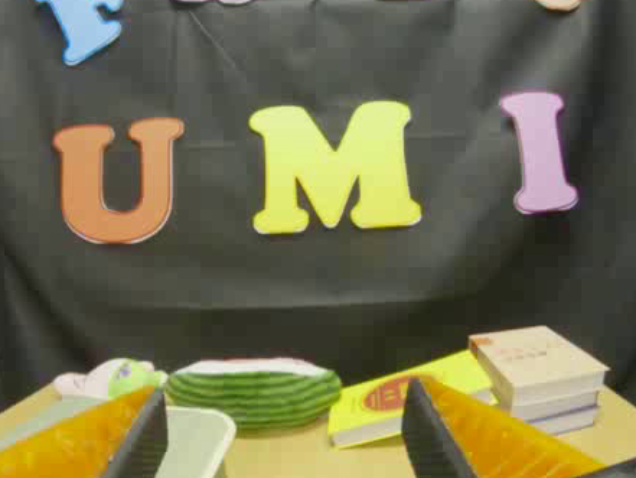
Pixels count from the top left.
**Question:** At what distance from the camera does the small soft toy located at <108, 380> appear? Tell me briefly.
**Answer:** 74.8 cm from the camera.

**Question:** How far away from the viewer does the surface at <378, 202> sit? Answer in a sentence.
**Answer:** I'd estimate 99.9 cm.

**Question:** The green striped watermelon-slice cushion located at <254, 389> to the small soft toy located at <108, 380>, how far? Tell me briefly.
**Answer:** Just about 27.5 cm.

